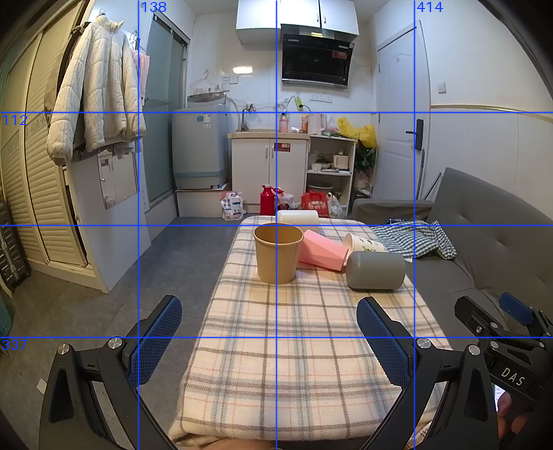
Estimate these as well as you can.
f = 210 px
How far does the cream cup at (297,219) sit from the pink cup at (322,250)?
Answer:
Around 128 millimeters.
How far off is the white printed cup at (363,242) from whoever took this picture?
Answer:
Around 400 millimeters.
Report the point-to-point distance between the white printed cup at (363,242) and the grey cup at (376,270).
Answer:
Around 83 millimeters.
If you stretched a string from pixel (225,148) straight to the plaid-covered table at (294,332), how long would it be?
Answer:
Around 1959 millimeters.
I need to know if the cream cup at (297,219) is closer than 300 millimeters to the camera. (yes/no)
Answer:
No.
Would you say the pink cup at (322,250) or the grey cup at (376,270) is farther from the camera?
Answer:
The pink cup.
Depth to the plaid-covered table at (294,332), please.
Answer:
Around 280 millimeters.
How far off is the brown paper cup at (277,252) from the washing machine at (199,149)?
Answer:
Around 1736 millimeters.
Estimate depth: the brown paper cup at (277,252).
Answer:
Around 343 millimeters.
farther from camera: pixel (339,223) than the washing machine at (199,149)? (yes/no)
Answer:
No.
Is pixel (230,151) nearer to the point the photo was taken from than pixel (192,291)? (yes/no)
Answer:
No.
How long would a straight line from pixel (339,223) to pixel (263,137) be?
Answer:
Around 1457 millimeters.
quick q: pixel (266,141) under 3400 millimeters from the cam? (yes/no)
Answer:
Yes.
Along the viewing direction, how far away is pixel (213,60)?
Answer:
Around 1715 millimeters.
